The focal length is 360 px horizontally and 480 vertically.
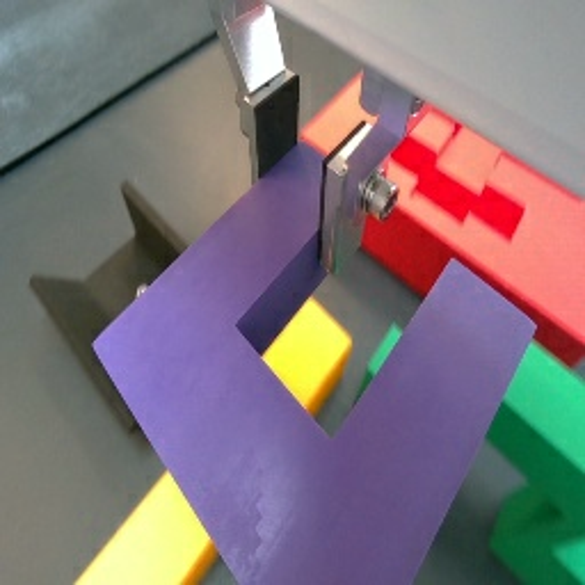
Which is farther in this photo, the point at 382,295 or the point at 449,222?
the point at 382,295

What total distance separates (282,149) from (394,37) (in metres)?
0.09

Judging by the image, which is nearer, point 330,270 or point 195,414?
point 195,414

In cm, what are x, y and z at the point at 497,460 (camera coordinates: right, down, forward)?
(14.2, 8.5, 23.8)

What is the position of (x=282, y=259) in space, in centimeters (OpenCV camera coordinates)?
(-0.1, -0.9, 13.3)

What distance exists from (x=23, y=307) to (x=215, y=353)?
0.25 meters

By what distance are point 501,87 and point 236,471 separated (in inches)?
3.65

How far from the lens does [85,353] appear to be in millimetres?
224

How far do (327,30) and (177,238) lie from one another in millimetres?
192

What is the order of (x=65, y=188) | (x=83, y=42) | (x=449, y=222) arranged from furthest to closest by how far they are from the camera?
(x=83, y=42) → (x=65, y=188) → (x=449, y=222)

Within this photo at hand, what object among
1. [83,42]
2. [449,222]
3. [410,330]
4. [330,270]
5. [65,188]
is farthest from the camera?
[83,42]

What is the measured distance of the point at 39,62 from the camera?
0.35m

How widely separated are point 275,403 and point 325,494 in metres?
0.03

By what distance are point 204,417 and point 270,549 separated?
3.5cm

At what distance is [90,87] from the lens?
37.8 cm

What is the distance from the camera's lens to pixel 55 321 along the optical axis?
0.23 meters

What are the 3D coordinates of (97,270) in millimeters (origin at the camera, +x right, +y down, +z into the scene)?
(-153, -13, 288)

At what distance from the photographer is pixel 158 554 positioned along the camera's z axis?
6.97 inches

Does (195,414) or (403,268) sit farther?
(403,268)

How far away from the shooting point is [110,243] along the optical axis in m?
0.31

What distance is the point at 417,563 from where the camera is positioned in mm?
91

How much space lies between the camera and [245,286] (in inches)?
5.06

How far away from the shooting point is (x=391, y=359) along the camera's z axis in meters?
0.12
